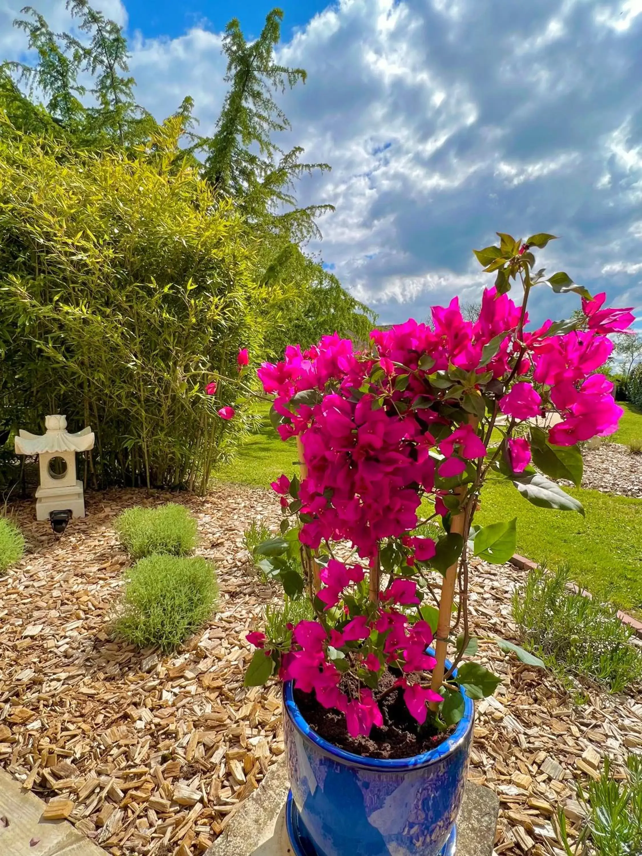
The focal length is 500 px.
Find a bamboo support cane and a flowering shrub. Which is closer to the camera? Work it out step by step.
Bamboo support cane: at (447, 609), depth ≈ 87.8 cm
Flowering shrub: at (417, 460), depth ≈ 76.5 cm
Compare the depths: 76.5 < 87.8
Answer: flowering shrub
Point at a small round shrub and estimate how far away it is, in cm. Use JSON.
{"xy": [165, 601], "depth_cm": 161.0}
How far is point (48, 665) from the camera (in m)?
1.532
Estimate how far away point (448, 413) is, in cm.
74.0
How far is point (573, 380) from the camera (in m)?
0.684
